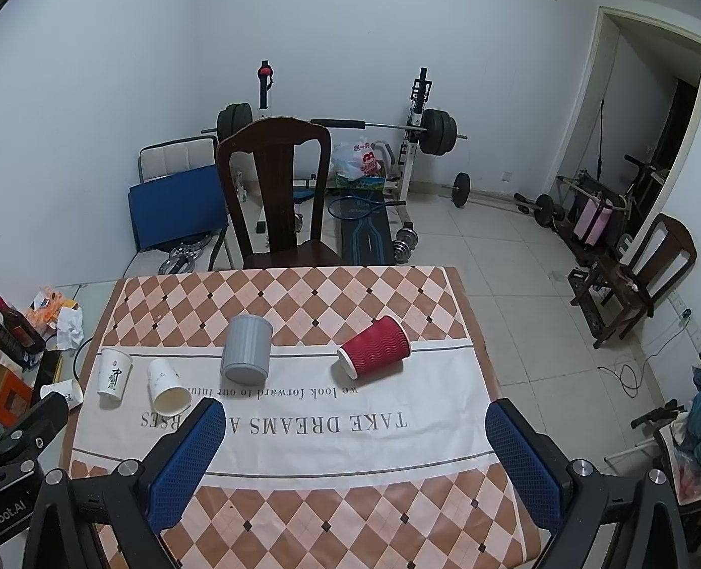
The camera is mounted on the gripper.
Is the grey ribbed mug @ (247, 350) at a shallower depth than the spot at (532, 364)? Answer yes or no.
yes
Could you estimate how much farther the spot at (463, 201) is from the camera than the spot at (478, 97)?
0.48 m
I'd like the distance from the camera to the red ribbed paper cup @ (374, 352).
0.51 m
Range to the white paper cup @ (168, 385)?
0.43 m
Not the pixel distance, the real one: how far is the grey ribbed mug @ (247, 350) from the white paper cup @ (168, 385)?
0.15 m
